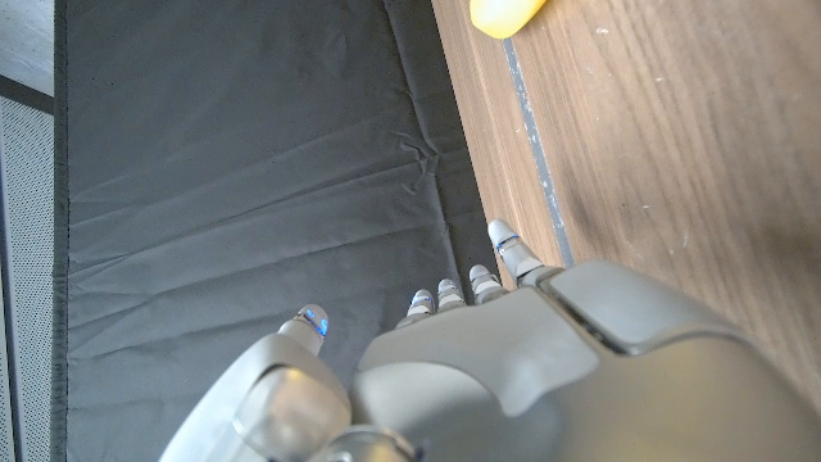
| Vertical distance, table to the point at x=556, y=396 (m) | 0.088 |
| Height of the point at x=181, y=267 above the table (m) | 0.565 |
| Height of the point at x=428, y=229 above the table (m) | 0.100 |
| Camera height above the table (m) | 0.104 |
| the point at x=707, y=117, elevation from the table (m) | 0.000 |
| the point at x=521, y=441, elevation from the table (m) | 0.096 |
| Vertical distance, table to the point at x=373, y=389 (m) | 0.123 |
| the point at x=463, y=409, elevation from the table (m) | 0.105 |
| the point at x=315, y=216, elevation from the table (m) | 0.291 |
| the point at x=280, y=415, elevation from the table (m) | 0.139 |
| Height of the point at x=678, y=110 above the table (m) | 0.000 |
